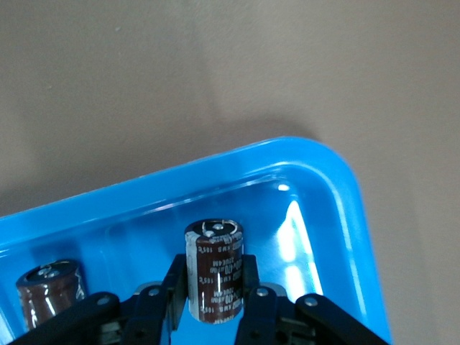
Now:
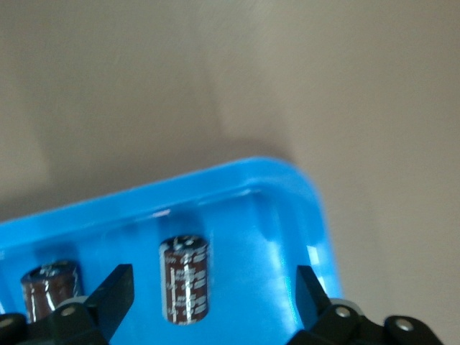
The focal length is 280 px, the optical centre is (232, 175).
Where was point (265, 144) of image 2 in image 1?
[289, 123]
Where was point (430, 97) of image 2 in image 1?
out of view
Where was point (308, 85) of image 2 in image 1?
[337, 54]
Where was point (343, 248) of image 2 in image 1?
[377, 238]
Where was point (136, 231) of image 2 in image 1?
[145, 225]
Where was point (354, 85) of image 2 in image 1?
[389, 53]
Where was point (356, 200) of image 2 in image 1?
[391, 184]
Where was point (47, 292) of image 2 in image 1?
[47, 296]
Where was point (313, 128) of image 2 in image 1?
[342, 103]
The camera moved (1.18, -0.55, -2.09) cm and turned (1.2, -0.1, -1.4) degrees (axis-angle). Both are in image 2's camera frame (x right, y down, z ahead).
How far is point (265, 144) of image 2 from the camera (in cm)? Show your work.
Same point in image 1: (289, 123)
Lens distortion: small
Corrected for the turn = (289, 123) rotated by (-1.2, 0.1, 1.4) degrees = (290, 130)
Parallax in x = 290 - 265 = 25 px
Pixels from centre = 290 - 232 = 58 px
Depth = (focal length * move right - pixels from centre * move ahead) / parallax = (280 * 1.18 - 58 * (-2.09)) / 25 = (330.4 - (-121.22)) / 25 = 451.62 / 25 = 18.1 cm
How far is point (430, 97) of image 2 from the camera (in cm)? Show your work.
Same point in image 1: out of view, so can't triangulate
Estimated depth ~ 17.7 cm
